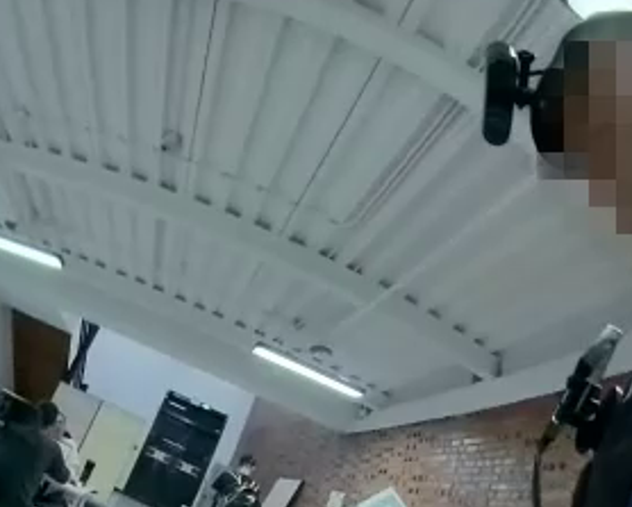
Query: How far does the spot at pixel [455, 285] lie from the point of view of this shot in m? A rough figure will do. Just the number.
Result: 3.0
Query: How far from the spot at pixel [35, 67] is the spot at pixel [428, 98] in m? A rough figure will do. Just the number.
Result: 2.5
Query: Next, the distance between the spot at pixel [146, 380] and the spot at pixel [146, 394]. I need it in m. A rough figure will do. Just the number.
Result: 0.3
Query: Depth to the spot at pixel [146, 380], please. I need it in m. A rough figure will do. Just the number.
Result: 6.0
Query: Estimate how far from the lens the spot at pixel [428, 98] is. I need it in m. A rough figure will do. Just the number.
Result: 2.0
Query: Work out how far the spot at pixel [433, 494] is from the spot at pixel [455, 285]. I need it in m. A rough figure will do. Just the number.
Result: 2.0
